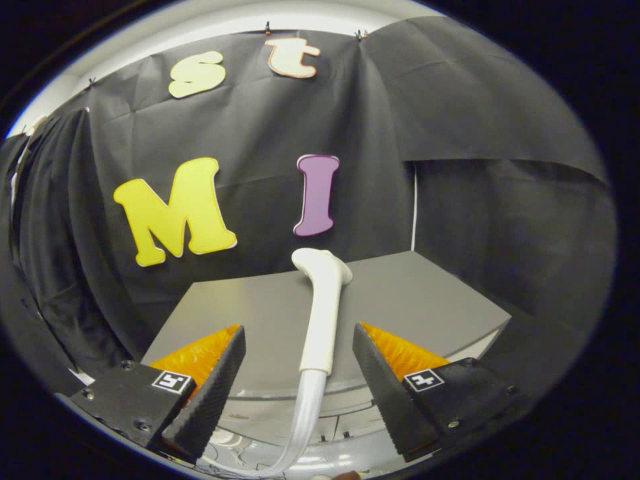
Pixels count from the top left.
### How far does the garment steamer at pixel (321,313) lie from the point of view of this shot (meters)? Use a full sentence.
The garment steamer at pixel (321,313) sits 0.240 m from the camera.

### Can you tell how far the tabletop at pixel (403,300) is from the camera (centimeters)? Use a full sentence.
From the viewpoint of this photo, the tabletop at pixel (403,300) is 31.2 cm away.

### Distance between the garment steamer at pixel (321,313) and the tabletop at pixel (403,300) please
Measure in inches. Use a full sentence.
The direct distance between the garment steamer at pixel (321,313) and the tabletop at pixel (403,300) works out to 5.9 in.

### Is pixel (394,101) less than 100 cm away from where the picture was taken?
yes

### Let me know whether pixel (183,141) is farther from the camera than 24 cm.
yes

